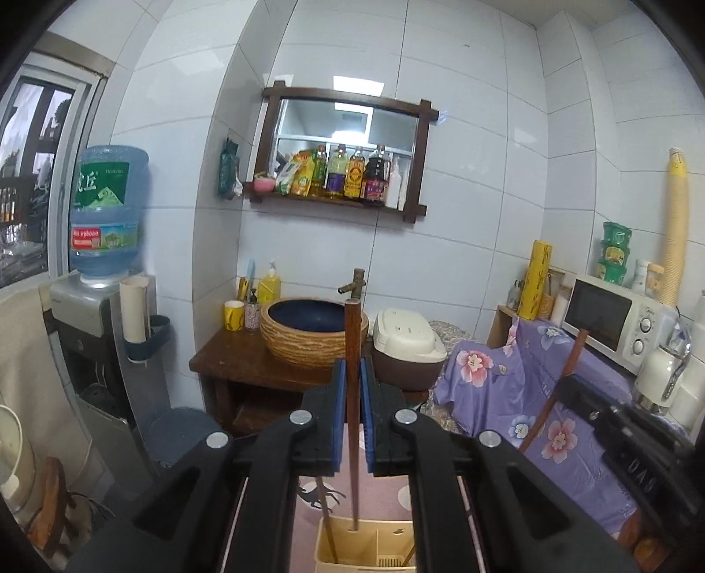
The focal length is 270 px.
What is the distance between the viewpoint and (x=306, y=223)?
1.120m

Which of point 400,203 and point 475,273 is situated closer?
point 400,203

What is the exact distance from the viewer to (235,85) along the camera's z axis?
668mm

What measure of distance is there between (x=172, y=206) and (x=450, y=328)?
118.8 centimetres

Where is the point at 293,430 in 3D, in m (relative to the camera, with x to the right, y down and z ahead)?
(-0.017, 0.038, 0.069)

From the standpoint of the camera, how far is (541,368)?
2.792 feet

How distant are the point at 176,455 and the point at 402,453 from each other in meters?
0.942

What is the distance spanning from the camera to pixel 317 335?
789 mm

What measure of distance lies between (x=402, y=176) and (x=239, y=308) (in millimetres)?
878

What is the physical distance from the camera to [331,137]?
40.72 inches

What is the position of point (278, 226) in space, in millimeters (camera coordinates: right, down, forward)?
(-326, -301, 1116)

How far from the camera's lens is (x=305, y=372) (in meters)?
0.838

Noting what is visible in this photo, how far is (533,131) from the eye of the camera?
101.6 cm

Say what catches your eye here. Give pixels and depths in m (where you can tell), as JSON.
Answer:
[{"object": "brown chopstick", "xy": [353, 344], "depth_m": 0.116}, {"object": "utensil holder", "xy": [366, 547]}, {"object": "basin", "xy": [314, 331]}]

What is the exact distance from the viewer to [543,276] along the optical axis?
0.993 m

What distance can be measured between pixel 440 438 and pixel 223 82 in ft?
3.271

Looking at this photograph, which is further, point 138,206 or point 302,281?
point 302,281

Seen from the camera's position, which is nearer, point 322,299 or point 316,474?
point 316,474
